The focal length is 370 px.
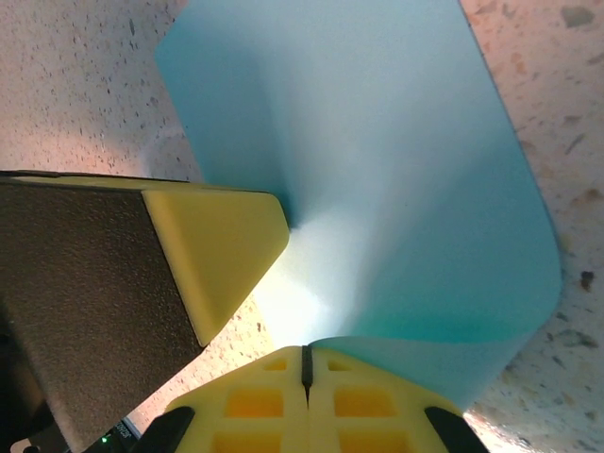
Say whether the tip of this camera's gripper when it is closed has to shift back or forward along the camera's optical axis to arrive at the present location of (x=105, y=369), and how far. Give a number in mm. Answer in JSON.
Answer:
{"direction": "back", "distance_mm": 18}

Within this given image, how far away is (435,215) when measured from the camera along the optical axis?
0.260ft

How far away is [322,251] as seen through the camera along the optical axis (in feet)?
0.346

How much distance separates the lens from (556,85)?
0.193 ft

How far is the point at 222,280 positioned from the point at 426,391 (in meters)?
0.046

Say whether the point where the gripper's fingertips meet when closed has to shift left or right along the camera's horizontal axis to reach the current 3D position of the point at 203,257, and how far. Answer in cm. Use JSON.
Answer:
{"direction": "left", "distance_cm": 2.2}

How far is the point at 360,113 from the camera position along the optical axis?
8.5 centimetres

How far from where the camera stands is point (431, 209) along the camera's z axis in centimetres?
7.9

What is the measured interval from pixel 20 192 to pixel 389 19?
0.255 ft

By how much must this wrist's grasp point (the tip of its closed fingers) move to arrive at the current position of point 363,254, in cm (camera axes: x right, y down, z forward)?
(1.4, -2.8, 0.2)

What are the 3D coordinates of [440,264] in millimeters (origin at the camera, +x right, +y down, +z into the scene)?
(30, 8, 82)

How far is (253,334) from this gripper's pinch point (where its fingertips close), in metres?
0.055

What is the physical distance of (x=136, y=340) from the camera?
75 millimetres

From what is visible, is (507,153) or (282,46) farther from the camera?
(282,46)

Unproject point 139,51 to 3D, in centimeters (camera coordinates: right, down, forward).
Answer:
(-6.4, -7.0, 14.3)

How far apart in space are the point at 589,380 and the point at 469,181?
0.140 ft

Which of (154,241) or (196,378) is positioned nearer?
(154,241)

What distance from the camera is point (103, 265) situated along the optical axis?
2.81 inches

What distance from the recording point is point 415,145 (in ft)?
0.255

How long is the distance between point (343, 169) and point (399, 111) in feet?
0.067

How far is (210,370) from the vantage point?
180 millimetres

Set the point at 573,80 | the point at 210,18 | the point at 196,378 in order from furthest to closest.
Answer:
1. the point at 196,378
2. the point at 210,18
3. the point at 573,80

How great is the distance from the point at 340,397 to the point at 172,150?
117mm

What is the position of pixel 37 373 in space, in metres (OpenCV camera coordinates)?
(-0.052, 0.028, 0.072)

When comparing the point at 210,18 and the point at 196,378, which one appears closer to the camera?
the point at 210,18

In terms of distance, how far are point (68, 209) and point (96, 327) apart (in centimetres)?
2.4

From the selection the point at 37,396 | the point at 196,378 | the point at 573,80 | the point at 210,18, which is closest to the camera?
the point at 573,80
